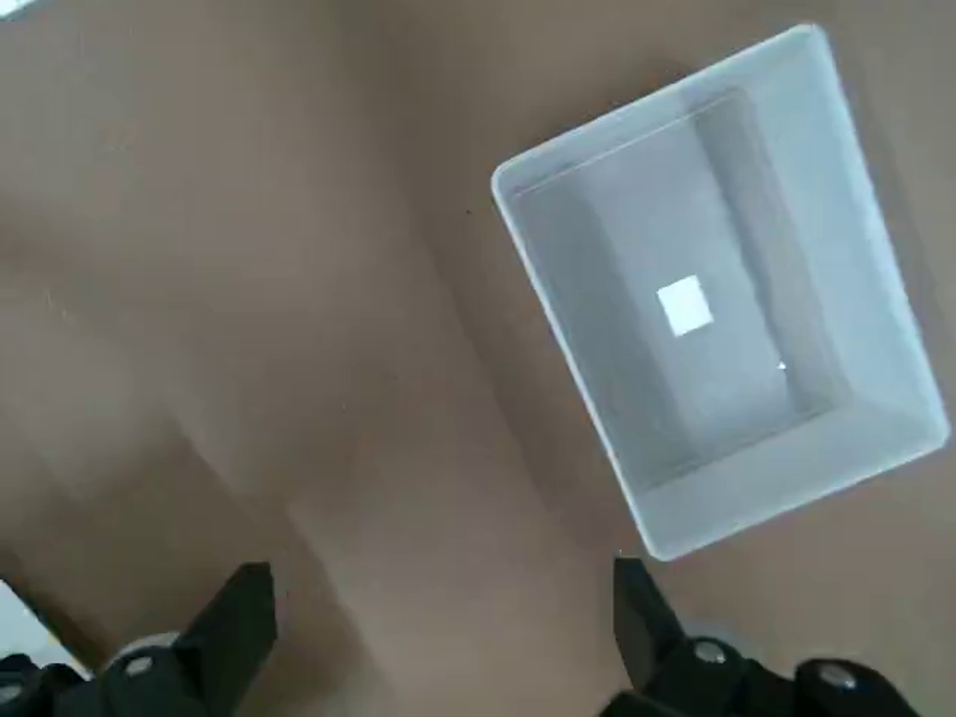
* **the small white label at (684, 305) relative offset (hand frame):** Right by 7.3 inches; up by 2.4 inches; forward by 14.1 inches.
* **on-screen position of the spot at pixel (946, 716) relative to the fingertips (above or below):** Below.
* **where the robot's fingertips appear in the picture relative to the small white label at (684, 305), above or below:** Below.
